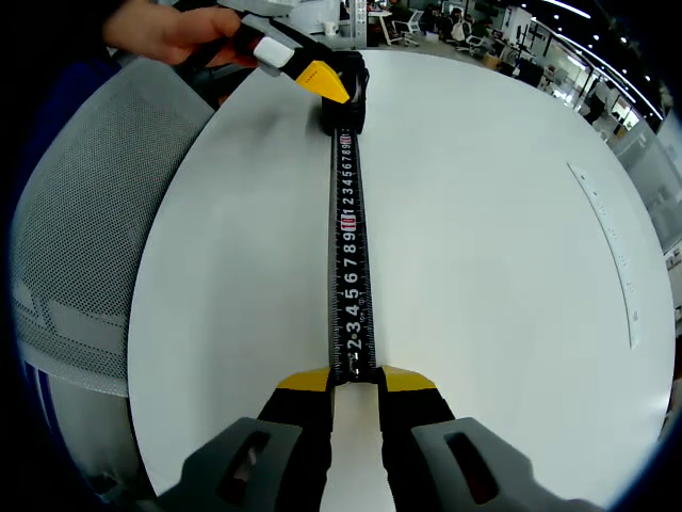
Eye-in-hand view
Measure the width of the tape measure from the image. I need it in metres. A rough figure will do.
=> 0.02m
